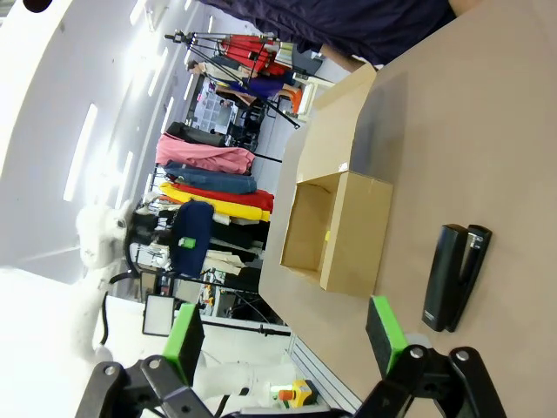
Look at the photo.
Query: Find the distance between the surface at (344,138) and the camera. Measure in cm.
Result: roughly 49.3 centimetres
Query: Farther one, the surface at (547,246) or the surface at (359,372)?
Result: the surface at (359,372)
Query: Depth reading at the surface at (72,82)? Measure in cm.
Result: roughly 231.0 centimetres
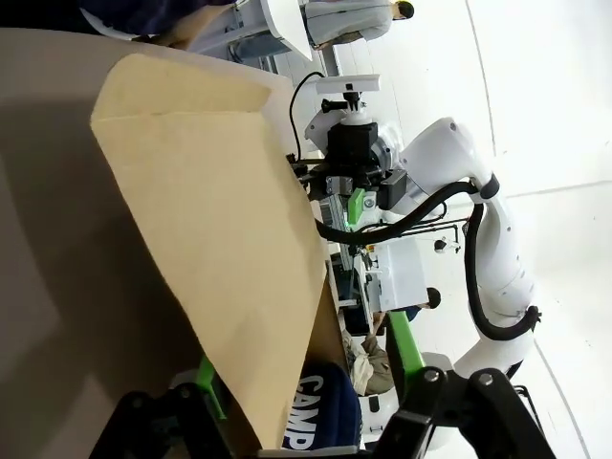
Query: Find the distance between the surface at (504,433) and the camera. Measure in cm.
Result: roughly 7.2 centimetres
Query: Farther one, the surface at (275,215) or the surface at (535,68)?
Result: the surface at (535,68)
Query: Depth reading at the surface at (240,288)? Measure in cm.
Result: roughly 16.2 centimetres
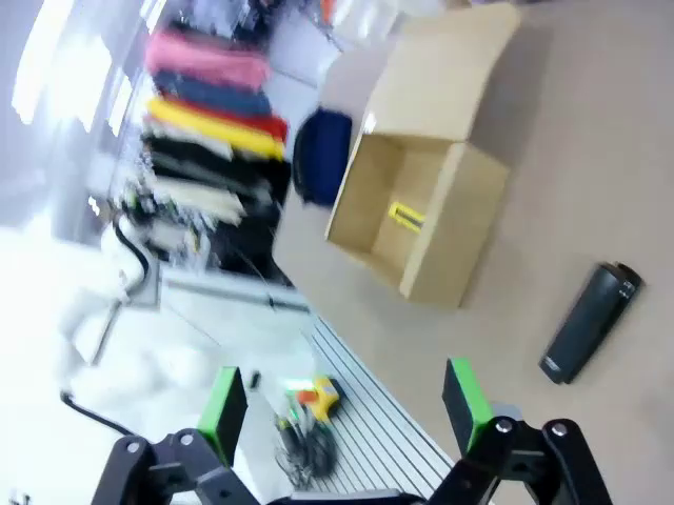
Query: Find the distance between the surface at (367,303) and the camera. Measure in cm.
Result: roughly 63.0 centimetres
Query: Farther one, the surface at (447,66) or the surface at (181,141)?
Result: the surface at (181,141)
Query: Depth reading at the surface at (298,247)? Measure in cm.
Result: roughly 92.5 centimetres
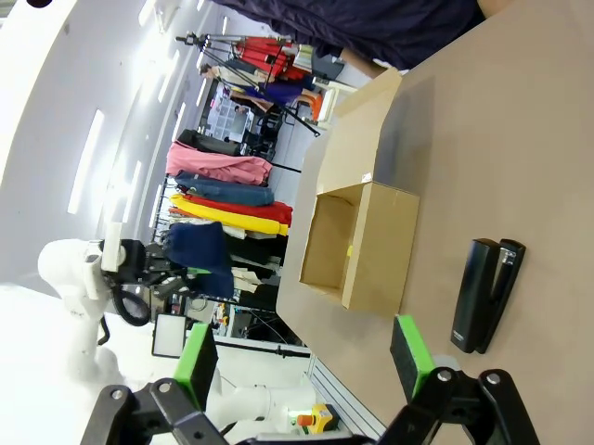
Query: Find the distance between the surface at (553,69) and the camera. Measure in cm.
Result: roughly 25.1 centimetres
Query: Farther one, the surface at (375,323) or the surface at (94,146)?
Result: the surface at (94,146)
Query: Depth reading at the surface at (41,207)? Measure in cm.
Result: roughly 224.3 centimetres
